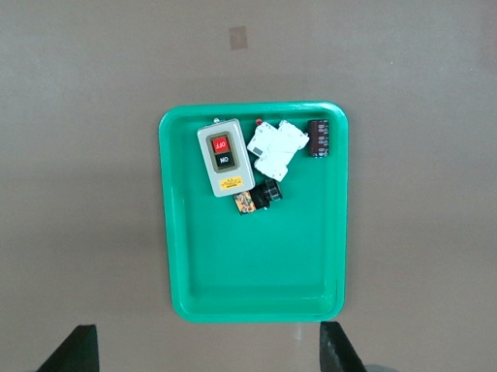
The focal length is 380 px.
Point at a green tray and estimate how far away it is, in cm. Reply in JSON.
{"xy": [202, 281], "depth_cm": 60.2}
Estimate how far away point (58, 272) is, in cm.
61.1
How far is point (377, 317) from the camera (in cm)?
60.0
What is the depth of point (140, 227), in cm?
58.7
